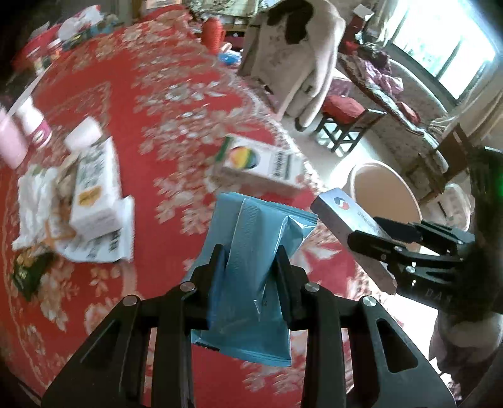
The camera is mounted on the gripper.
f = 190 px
1. If the white box at pixel (x=273, y=169) stays put, does the small box at pixel (x=96, y=214) need a nudge closer to the camera or farther from the camera to meet it?
Farther.
2. Which way, closer to the camera or farther from it, must the white box at pixel (x=273, y=169) be carried to arrive at the blue plastic wrapper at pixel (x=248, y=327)?
Closer.
3. Direction check: does moving the small box at pixel (x=96, y=214) to the white box at pixel (x=273, y=169) mean going left or right in the image?
Right.
4. The blue plastic wrapper stays where it is. Does the small box at pixel (x=96, y=214) need to be moved left or right to reach it?
Right.
